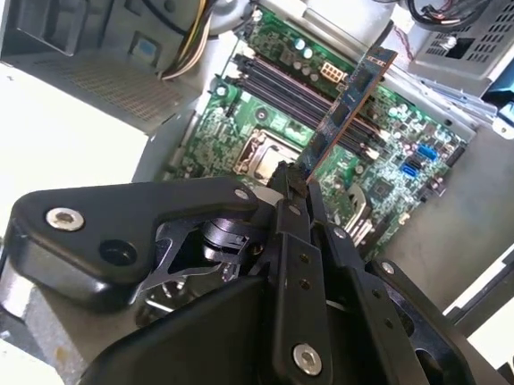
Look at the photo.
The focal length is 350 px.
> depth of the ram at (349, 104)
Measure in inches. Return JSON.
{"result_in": 6}
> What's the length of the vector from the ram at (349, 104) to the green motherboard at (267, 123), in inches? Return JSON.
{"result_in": 8}
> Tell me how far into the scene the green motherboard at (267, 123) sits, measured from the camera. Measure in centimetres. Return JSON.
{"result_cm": 35}
